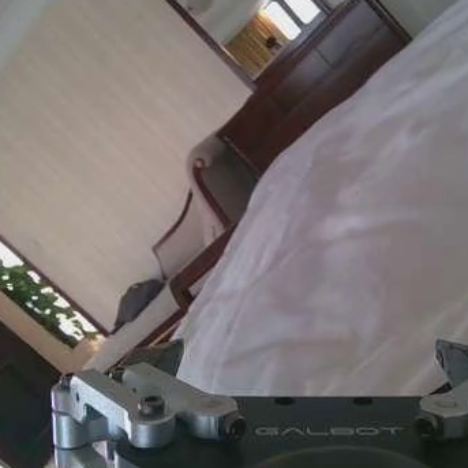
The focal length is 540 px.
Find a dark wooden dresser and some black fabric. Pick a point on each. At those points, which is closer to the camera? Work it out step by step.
Dark wooden dresser: pixel (359, 36), depth: about 283.0 cm
Black fabric: pixel (143, 292), depth: about 367.8 cm
Comparison: 283.0 < 367.8
Closer: dark wooden dresser
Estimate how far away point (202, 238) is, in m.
3.798
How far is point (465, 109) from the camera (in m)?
0.519
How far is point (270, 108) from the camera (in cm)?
305.7
